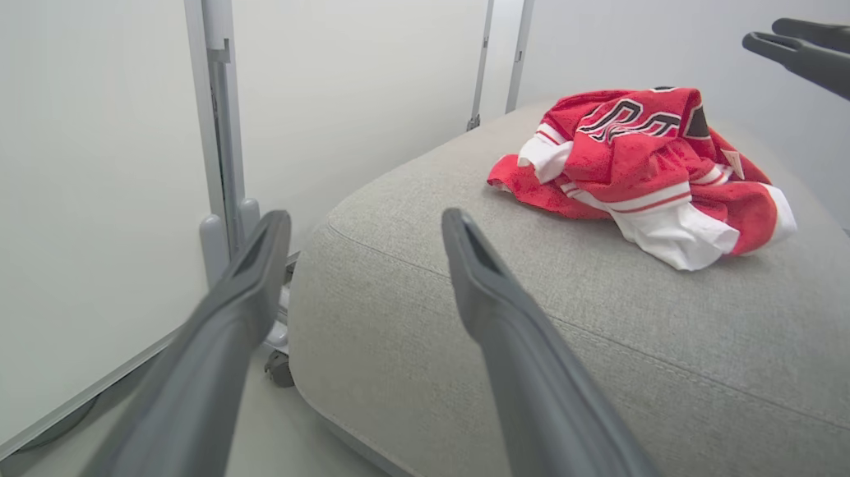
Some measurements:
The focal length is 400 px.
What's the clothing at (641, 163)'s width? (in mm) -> 138 millimeters
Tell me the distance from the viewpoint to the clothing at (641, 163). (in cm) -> 31.9 centimeters
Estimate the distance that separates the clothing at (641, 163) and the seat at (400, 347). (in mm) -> 254 millimeters
